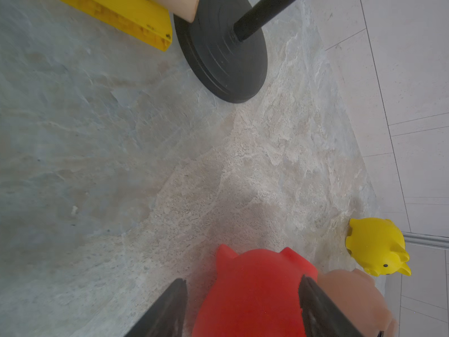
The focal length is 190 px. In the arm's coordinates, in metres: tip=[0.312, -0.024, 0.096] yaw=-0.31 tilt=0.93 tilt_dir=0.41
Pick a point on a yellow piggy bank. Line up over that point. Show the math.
Yellow piggy bank: pixel (375, 239)
Going straight down, the gripper lands at: (172, 251)
Gap right in the picture ~ 0.406 m
Gap up in the picture ~ -0.046 m (as if seen from straight overhead; perspective puts the point's pixel above the landing spot)
Picture right, in the arm's axes = (cos(yaw), sin(yaw)) = (cos(-0.31), sin(-0.31)) = (0.952, -0.305)
Picture up, in the arm's axes = (-sin(yaw), cos(yaw)) = (0.305, 0.952)
Move = gap right * picture right + gap up * picture up = 0.406 * (0.952, -0.305) + (-0.046) * (0.305, 0.952) = (0.372, -0.168) m
Target = tip + move = (0.312, -0.024) + (0.372, -0.168) = (0.684, -0.192) m
Distance to move = sqrt(0.372**2 + (-0.168)**2) = 0.408 m
Lined up before moving (within 0.02 m)? 0.408 >= 0.02, so no
